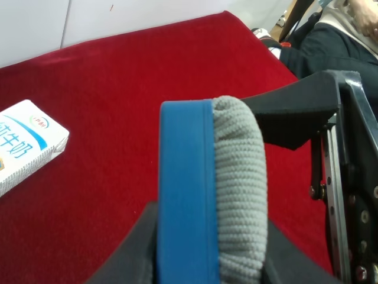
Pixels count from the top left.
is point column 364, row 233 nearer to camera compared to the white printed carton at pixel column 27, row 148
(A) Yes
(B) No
(A) Yes
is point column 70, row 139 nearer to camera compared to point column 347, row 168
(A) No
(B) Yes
(A) No
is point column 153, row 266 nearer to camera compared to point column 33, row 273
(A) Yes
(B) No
(A) Yes
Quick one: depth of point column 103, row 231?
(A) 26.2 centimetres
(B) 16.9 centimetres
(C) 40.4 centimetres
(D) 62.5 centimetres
(C) 40.4 centimetres
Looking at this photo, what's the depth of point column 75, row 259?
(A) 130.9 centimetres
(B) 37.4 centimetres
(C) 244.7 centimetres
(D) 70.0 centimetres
(B) 37.4 centimetres
